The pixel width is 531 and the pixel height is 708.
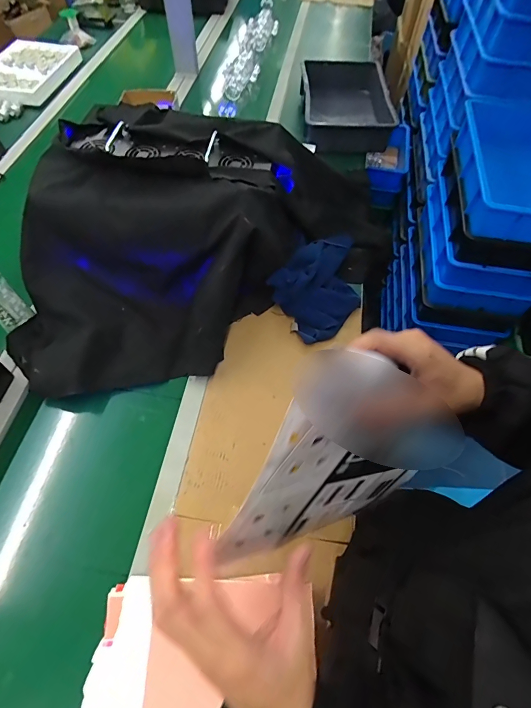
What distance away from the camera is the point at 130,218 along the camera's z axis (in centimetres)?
66.2

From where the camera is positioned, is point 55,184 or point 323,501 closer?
point 323,501

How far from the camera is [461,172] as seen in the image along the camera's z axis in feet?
2.772

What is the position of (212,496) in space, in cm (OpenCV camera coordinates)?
(-8.9, 24.2, 61.6)

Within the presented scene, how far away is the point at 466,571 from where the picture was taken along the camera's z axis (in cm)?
29.3

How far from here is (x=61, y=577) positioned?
0.556 meters

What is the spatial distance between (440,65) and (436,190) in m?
0.475

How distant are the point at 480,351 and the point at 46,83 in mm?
1556

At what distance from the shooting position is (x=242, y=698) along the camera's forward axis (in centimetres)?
23.1

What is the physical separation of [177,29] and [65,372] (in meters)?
1.298

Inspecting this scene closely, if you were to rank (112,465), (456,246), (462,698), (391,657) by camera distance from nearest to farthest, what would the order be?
(462,698)
(391,657)
(112,465)
(456,246)

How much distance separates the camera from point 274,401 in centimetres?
70.4

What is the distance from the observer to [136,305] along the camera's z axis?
722 mm

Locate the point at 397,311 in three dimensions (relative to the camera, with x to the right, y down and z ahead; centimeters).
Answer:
(44.5, -14.2, 122.3)

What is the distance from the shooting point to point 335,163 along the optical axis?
3.626 feet

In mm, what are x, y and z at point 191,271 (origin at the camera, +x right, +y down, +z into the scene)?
(-141, -157, 694)

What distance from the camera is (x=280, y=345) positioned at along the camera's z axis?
770 millimetres

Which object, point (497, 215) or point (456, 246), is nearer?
point (497, 215)

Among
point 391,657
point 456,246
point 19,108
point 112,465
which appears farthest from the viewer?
point 19,108

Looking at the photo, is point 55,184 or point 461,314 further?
point 461,314

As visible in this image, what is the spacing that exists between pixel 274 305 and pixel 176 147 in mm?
400

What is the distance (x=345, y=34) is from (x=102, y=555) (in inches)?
87.37

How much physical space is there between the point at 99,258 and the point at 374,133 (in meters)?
0.860
